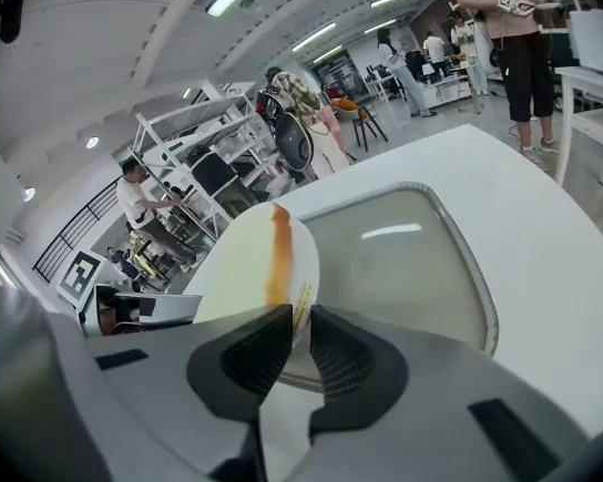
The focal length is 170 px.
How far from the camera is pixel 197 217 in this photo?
6.682ft

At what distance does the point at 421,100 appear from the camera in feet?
5.837

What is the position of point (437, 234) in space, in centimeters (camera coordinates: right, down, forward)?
(15.1, -0.4, 15.6)

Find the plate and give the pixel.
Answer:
(308,268)

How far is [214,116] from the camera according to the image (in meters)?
2.312

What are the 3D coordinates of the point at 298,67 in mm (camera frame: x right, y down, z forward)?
(-106, -5473, 3674)

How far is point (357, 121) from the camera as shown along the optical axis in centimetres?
197.9

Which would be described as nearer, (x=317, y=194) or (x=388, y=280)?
(x=388, y=280)

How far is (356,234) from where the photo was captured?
0.756 ft

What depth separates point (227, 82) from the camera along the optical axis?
2.822 metres

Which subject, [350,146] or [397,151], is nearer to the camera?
[397,151]

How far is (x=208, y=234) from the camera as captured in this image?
211.6cm

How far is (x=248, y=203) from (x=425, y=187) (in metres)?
0.387

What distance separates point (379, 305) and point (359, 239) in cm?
9.5

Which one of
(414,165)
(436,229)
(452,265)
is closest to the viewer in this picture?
(452,265)

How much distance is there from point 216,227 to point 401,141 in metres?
2.722

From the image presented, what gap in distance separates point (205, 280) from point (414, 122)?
3.320 m

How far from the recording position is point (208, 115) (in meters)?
2.094
